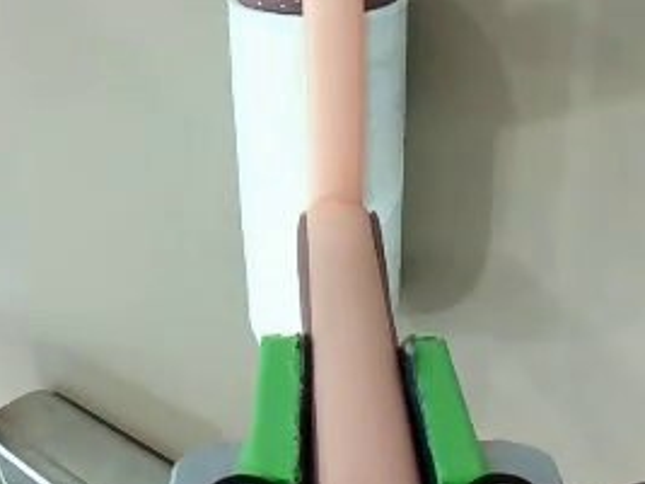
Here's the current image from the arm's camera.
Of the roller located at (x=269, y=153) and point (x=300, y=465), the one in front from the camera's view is point (x=300, y=465).
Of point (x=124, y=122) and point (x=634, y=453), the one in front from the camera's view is point (x=634, y=453).
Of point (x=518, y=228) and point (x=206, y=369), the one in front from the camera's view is point (x=518, y=228).
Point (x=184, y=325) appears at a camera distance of 35.8 cm.
